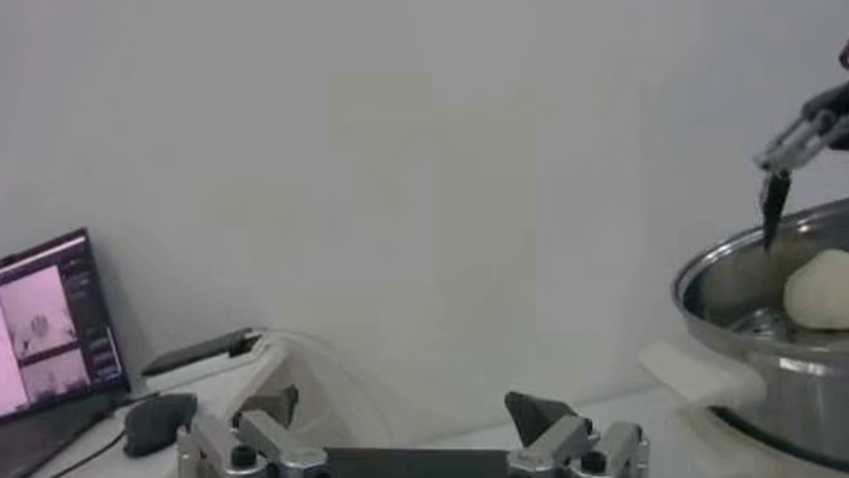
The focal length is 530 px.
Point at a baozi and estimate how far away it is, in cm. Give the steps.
Position in the image: (840, 288)
Edge pixels: (840, 251), (840, 330)
Apparent size = 330 - 251 = 79 px
Actual size ≈ 6.2 cm
Depth = focal length * actual size / apparent size = 530 * 6.2 / 79 = 41.6 cm
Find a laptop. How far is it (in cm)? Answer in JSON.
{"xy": [12, 333], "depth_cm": 79.6}
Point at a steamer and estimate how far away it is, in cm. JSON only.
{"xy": [801, 373], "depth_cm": 28.1}
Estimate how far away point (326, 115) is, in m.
0.685
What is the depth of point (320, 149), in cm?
69.6
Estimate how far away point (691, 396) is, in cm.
31.8
